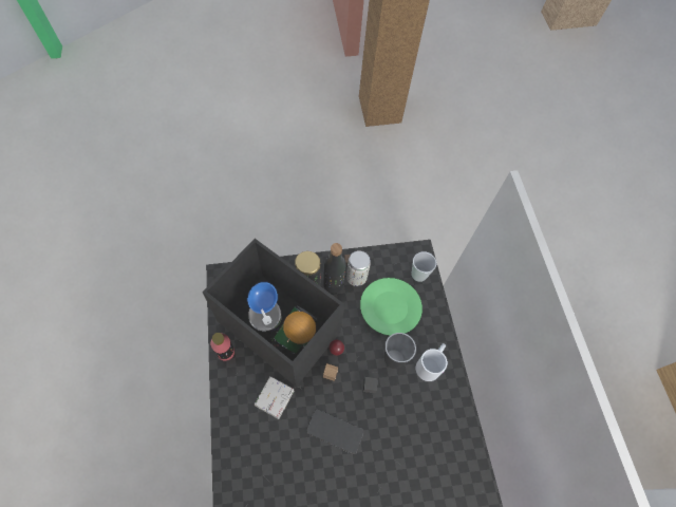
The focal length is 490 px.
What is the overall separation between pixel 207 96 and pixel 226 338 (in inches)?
73.64

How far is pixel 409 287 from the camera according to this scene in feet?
4.822

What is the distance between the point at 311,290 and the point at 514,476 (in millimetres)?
853

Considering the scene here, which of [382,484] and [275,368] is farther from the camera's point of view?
[275,368]

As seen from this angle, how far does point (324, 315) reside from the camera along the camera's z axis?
4.465 ft

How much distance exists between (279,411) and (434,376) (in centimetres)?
41.8

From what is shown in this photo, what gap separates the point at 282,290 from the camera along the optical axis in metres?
1.457

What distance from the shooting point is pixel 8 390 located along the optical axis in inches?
76.41

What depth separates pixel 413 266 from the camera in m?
1.438

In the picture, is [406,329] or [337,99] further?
[337,99]

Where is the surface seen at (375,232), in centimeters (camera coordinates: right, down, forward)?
(17.8, -9.8, 236.0)

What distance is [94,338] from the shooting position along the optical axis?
2058 millimetres

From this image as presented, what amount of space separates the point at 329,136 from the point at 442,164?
1.991 feet

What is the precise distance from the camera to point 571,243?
2.378 meters

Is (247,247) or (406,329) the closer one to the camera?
(247,247)

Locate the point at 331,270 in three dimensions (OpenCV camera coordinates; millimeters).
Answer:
(-19, 48, 1341)

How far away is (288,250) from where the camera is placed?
2296 millimetres

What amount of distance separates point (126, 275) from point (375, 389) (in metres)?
1.422

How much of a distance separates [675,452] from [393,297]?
1383 millimetres

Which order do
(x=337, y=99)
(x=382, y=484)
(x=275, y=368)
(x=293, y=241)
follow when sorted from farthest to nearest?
1. (x=337, y=99)
2. (x=293, y=241)
3. (x=275, y=368)
4. (x=382, y=484)

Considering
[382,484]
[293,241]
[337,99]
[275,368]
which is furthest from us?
[337,99]

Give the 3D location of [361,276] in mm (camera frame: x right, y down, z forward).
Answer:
(68, 65, 1415)

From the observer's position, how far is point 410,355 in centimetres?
131.5
